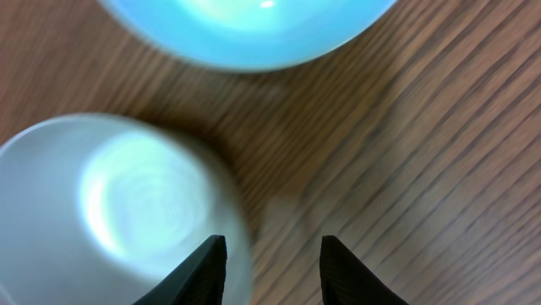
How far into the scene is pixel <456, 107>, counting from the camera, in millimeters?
132 millimeters.

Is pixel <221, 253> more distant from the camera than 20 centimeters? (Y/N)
N

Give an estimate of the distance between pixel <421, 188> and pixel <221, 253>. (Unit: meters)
My estimate is 0.110 meters.

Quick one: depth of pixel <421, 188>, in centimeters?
Estimated at 14.4 centimeters.

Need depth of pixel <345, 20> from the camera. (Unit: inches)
Close to 4.9 inches.

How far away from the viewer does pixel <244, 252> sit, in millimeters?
160 millimeters, roughly.

